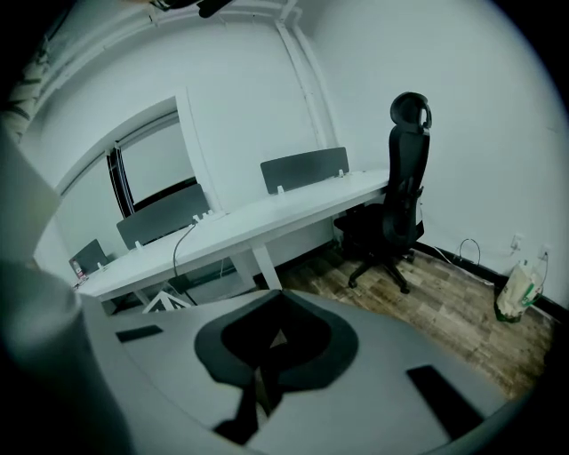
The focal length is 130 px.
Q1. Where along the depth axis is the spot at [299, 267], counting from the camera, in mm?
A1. 1329 millimeters

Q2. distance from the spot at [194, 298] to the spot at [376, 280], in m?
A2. 1.686 meters

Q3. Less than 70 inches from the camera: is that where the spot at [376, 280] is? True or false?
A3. true

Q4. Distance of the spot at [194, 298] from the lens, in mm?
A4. 1124 millimeters

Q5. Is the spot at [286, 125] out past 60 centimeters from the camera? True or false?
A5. true

